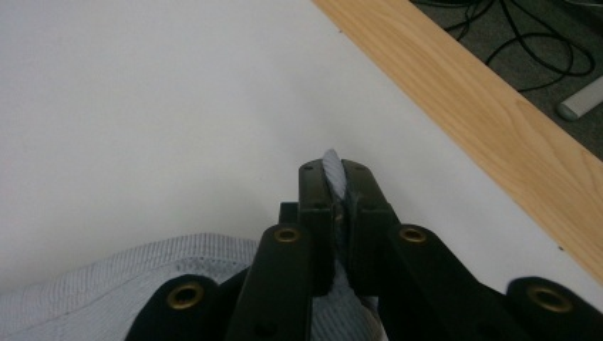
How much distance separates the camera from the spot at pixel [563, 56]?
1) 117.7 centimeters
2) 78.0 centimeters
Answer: 1) 117.7 centimeters
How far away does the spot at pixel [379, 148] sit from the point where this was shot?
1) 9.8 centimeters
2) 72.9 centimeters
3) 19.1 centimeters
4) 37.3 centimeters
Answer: 3) 19.1 centimeters
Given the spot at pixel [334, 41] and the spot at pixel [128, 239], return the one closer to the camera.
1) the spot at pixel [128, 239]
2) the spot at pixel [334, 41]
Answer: 1) the spot at pixel [128, 239]
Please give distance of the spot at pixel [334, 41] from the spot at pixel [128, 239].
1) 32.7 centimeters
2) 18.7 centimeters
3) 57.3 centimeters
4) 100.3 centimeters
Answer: 2) 18.7 centimeters
